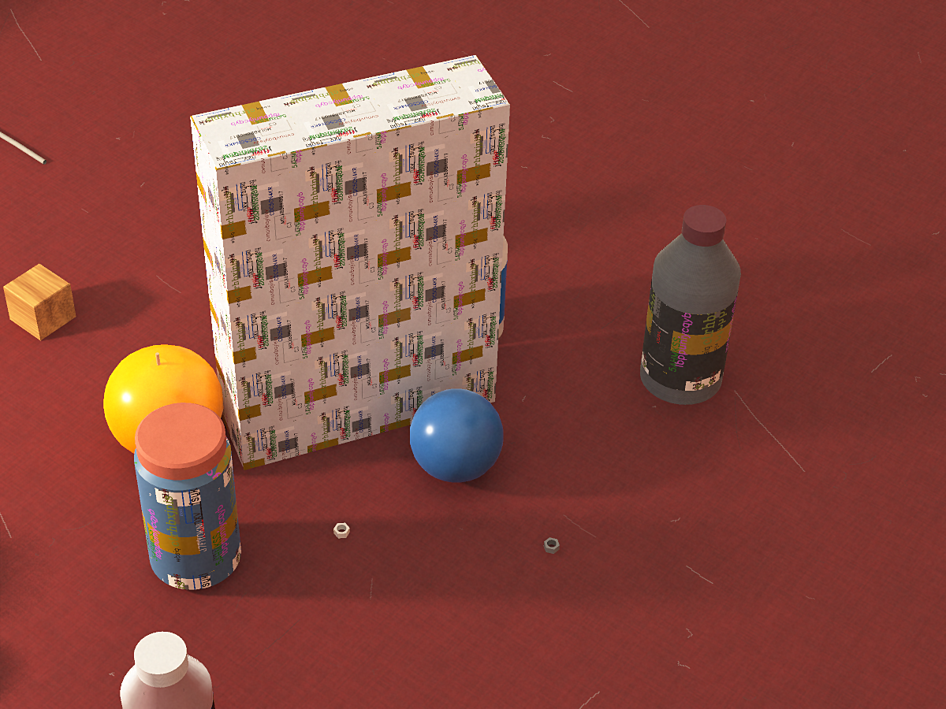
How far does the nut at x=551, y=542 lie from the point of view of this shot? 125 centimeters
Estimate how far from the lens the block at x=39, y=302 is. 136 centimeters
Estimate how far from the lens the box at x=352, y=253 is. 119 centimeters
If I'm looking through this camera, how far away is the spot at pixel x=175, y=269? 145 centimeters
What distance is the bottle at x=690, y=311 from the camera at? 129 centimeters
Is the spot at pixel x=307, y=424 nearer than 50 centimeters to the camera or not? no
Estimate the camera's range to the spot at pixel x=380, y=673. 117 centimeters
